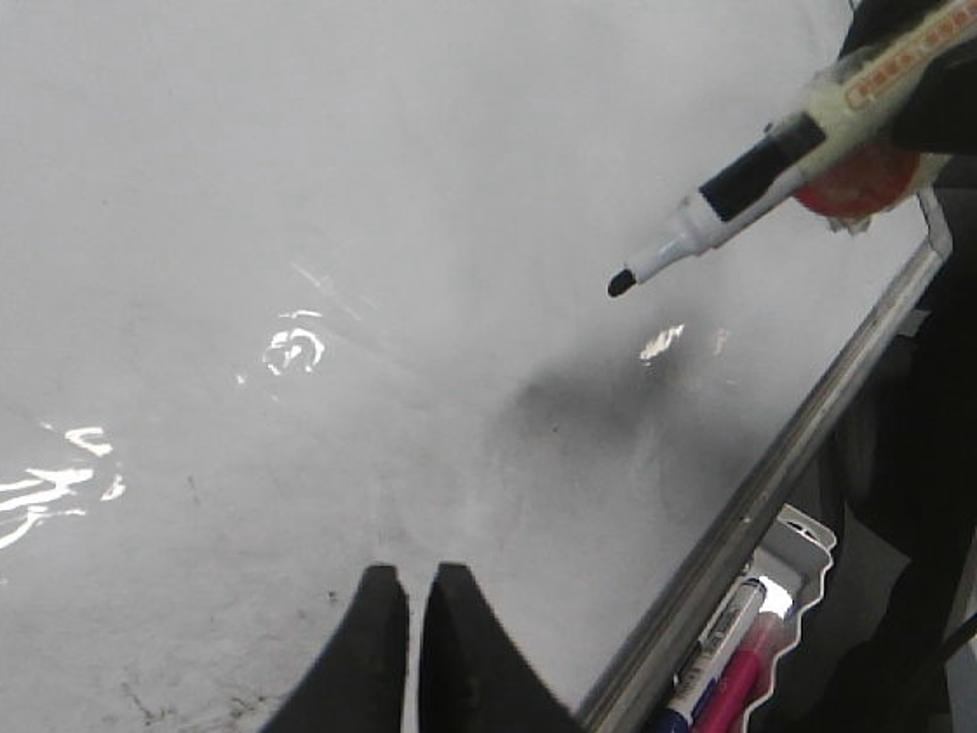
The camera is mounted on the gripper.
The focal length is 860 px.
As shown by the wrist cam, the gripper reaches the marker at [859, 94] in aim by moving up.
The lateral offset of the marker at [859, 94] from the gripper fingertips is 9.9 cm to the right.
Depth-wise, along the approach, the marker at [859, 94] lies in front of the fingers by 10.3 cm.
